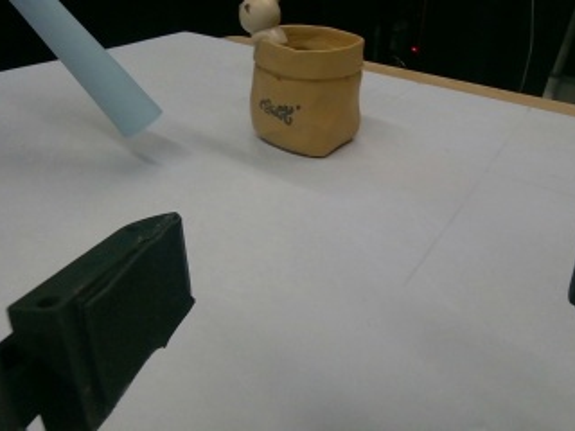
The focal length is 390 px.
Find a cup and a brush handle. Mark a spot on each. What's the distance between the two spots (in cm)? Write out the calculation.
Cup: pixel (308, 87), depth ≈ 25.9 cm
Brush handle: pixel (87, 60), depth ≈ 23.7 cm
Gap in the image plane ≈ 13.4 cm
Depth gap = 25.9 - 23.7 = 2.2 cm
Distance = √(gap in the image plane² + depth gap²) = √(13.4² + 2.2²) = 13.6 cm
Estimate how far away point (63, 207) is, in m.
0.233
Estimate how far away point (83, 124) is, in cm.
32.5
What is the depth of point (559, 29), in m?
1.405
